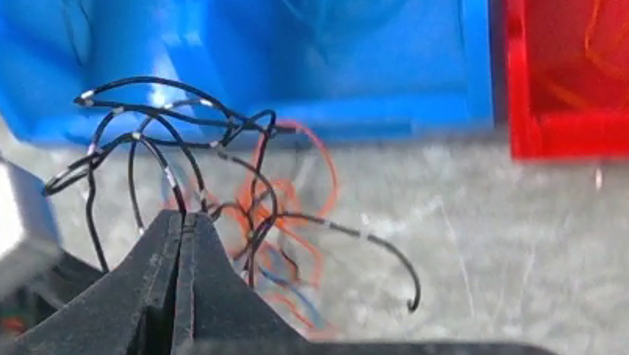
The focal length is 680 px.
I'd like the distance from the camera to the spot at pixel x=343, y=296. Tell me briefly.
About 42.4 centimeters.

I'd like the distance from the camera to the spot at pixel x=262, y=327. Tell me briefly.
About 8.2 centimeters.

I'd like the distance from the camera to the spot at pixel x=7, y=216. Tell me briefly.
About 24.3 centimeters.

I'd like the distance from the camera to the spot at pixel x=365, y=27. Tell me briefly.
About 44.9 centimeters.

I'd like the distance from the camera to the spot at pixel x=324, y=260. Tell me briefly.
About 43.1 centimeters.

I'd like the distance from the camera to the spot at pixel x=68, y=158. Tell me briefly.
About 49.3 centimeters.

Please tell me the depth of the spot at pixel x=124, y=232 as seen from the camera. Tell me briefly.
Close to 47.0 centimeters.

